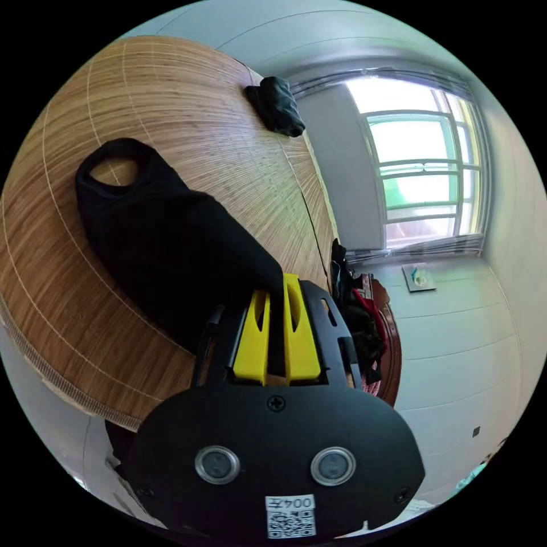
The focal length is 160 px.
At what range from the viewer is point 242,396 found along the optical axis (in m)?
0.05

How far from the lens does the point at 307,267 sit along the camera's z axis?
0.56m

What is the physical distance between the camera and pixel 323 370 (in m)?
0.06

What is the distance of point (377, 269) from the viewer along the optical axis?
2427mm

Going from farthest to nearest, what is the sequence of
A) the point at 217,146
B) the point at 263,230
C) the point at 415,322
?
the point at 415,322 > the point at 263,230 > the point at 217,146

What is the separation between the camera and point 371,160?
1491 mm

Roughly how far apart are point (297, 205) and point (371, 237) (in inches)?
86.59

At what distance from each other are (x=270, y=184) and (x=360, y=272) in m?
2.50

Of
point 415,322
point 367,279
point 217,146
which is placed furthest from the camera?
point 367,279

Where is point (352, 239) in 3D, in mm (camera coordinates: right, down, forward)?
(1178, -611, 2319)

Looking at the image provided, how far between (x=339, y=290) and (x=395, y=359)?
109.9 cm

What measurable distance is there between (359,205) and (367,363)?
2013 mm

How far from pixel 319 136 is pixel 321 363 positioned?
234.2cm

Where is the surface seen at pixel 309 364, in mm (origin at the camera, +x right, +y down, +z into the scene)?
(14, 38, 64)

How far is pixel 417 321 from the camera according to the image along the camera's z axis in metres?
1.50

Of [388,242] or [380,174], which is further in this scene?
[388,242]

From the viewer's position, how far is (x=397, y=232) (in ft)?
6.72

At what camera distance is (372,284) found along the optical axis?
209.4 centimetres

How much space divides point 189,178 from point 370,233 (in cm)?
257.0

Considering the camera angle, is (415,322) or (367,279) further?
(367,279)

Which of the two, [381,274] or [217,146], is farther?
[381,274]

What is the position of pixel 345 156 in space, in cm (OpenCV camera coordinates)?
(85.3, -152.7, 157.5)

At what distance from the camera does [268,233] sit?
34.5 cm
